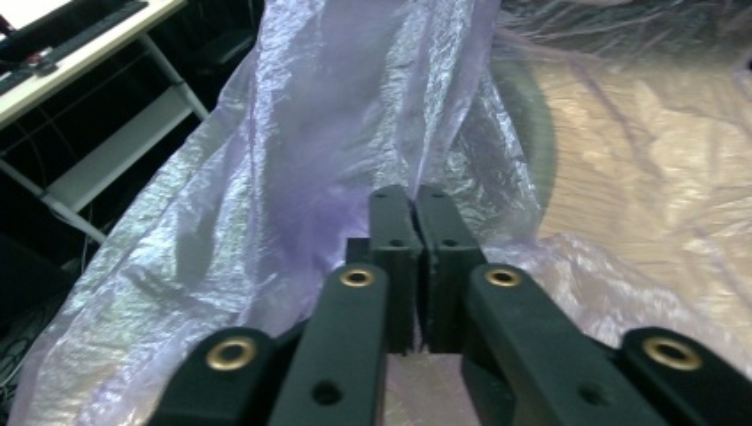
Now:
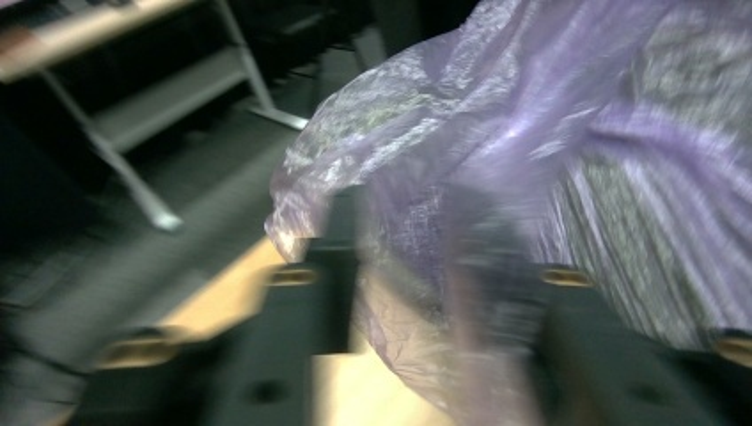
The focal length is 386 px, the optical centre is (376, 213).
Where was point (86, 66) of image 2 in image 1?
[31, 138]
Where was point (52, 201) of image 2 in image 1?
[24, 278]
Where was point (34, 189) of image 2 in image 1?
[3, 270]
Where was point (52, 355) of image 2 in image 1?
out of view
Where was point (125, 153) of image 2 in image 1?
[92, 214]
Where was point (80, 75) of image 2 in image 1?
[27, 148]
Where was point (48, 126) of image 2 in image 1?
[6, 206]
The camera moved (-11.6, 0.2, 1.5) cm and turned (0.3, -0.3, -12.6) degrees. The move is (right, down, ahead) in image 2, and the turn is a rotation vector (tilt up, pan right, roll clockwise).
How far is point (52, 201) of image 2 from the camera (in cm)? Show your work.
In image 1: (24, 278)
Lens distortion: small
Corrected for the turn = (24, 278) rotated by (-0.3, 0.3, 12.6) degrees = (22, 202)
Disparity in x = 22 - 52 = -30 px
Pixels from centre = 22 - 376 = -354 px
Depth = (focal length * move right - pixels from centre * move ahead) / disparity = (386 * (-11.6) - (-354) * 1.5) / (-30) = (-4477.6 - (-531)) / (-30) = -3946.6 / (-30) = 131.6 cm
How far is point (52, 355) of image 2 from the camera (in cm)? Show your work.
In image 1: out of view, so can't triangulate
Depth ~ 121.6 cm
